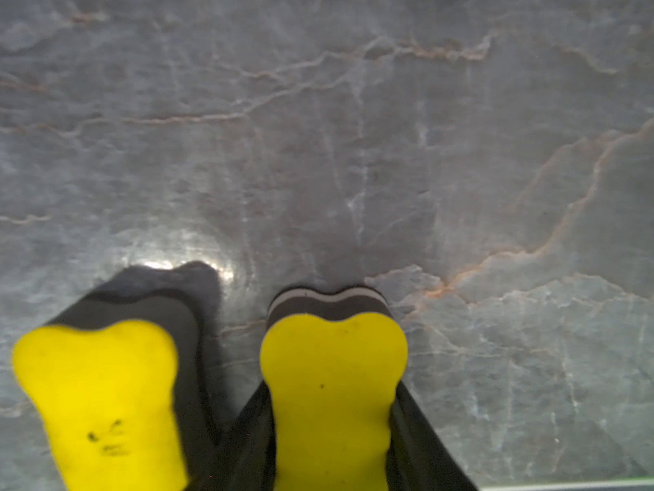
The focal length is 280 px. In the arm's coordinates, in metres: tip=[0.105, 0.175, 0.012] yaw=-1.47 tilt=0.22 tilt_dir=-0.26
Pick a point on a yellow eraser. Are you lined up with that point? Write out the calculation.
Yellow eraser: at (333, 352)
Going straight down, the gripper lands at: (329, 396)
Gap right in the image ≈ 0.000 m
Gap up in the image ≈ 0.027 m
Image right, in the arm's axes = (cos(yaw), sin(yaw)) = (cos(-1.47), sin(-1.47)) = (0.101, -0.995)
Image up, in the arm's axes = (-sin(yaw), cos(yaw)) = (0.995, 0.101)
Move = gap right · image right + gap up · image up = 0.000 · (0.101, -0.995) + 0.027 · (0.995, 0.101) = (0.027, 0.003) m
Target = tip + move = (0.105, 0.175) + (0.027, 0.003) = (0.132, 0.178) m
Length of the move = √(0.027² + 0.003²) = 0.027 m
Lined up (within 0.02 m)? 0.027 ≥ 0.02, so no
